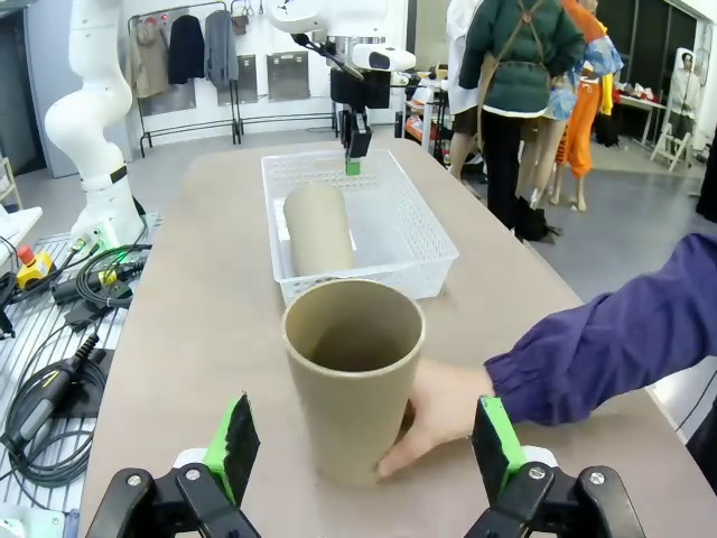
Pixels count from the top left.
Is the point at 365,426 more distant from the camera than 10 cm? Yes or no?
Yes

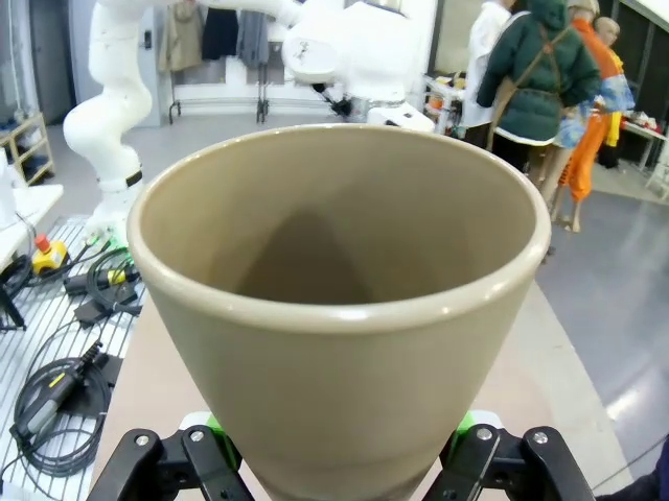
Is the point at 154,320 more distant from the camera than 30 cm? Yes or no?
Yes

